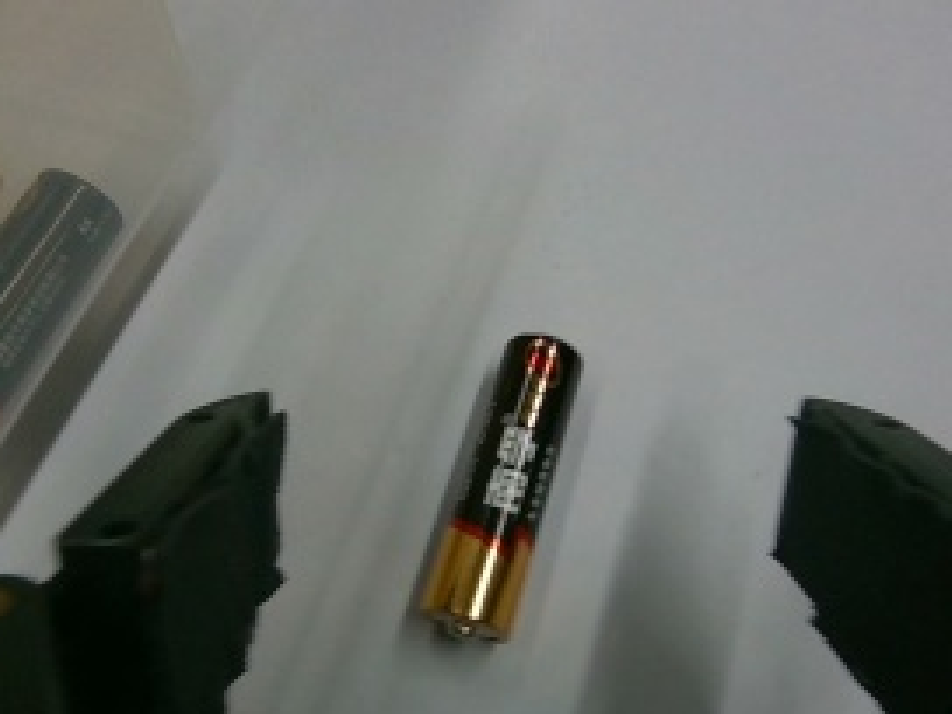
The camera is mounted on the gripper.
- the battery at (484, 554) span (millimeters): 50
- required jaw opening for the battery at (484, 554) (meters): 0.013
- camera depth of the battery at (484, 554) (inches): 4.5
